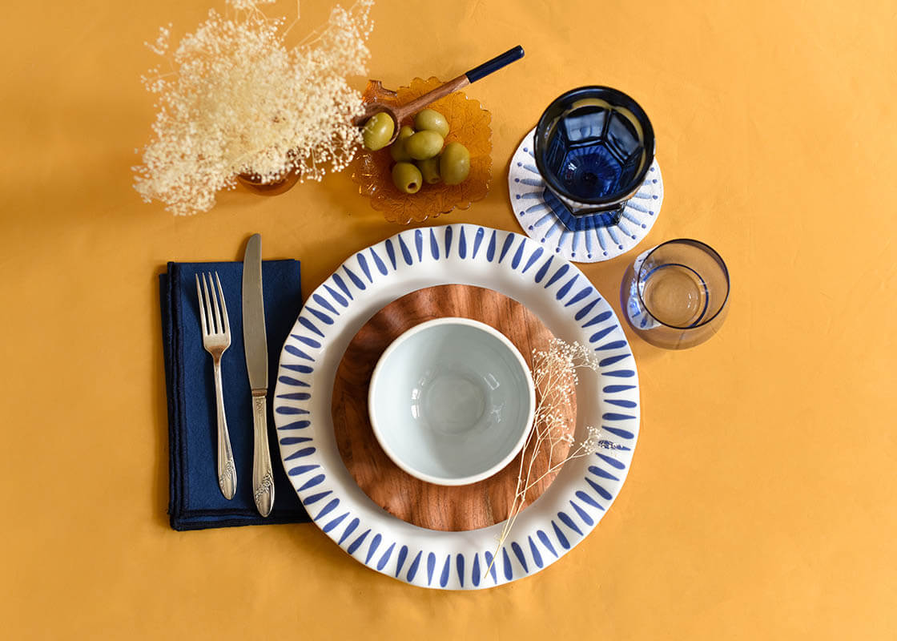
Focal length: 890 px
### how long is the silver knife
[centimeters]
Approx. 21.8 centimeters

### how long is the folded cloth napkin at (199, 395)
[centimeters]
Approx. 21.3 centimeters

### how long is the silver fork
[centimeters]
Approx. 18.2 centimeters

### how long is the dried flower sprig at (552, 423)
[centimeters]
Approx. 18.8 centimeters

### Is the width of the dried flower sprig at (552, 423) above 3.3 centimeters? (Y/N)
Y

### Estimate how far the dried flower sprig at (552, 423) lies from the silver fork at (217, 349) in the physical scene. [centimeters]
Approx. 27.4 centimeters

